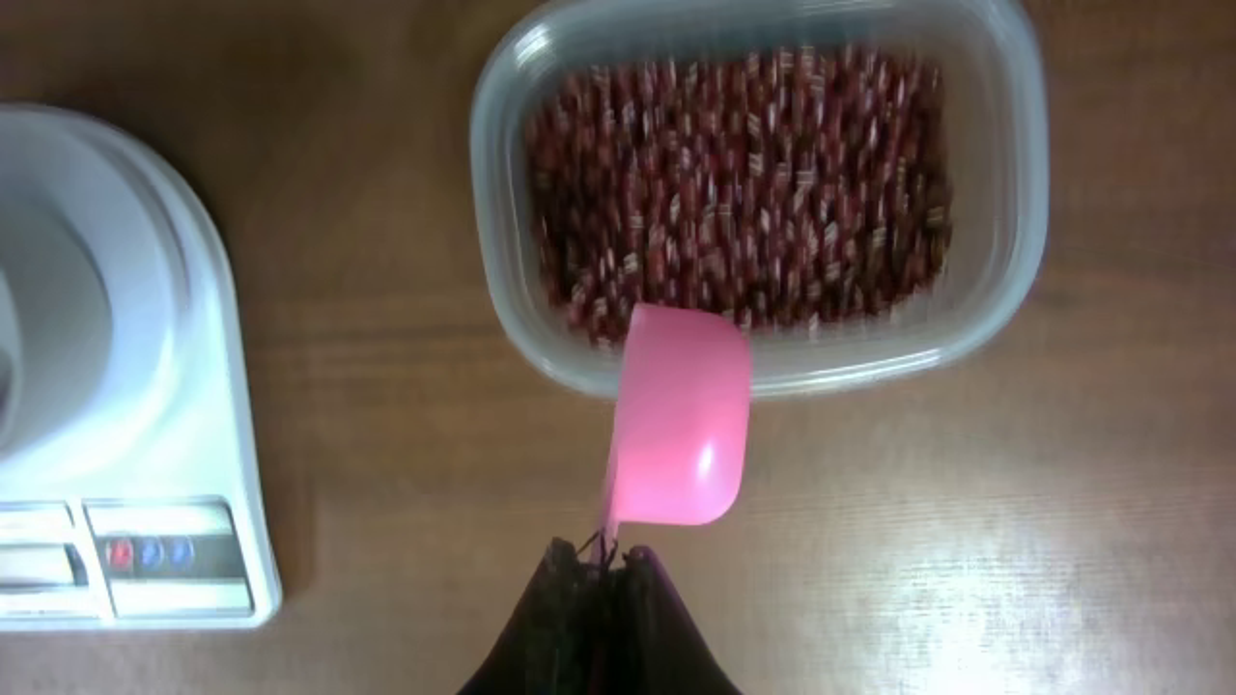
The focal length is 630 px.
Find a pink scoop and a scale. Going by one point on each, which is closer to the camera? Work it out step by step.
Pink scoop: at (684, 387), depth ≈ 10.6 cm
Scale: at (136, 543), depth ≈ 26.9 cm
Depths: 10.6 < 26.9
Closer: pink scoop
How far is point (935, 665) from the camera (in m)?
0.264
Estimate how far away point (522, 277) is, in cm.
19.3
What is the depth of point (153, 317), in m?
0.238
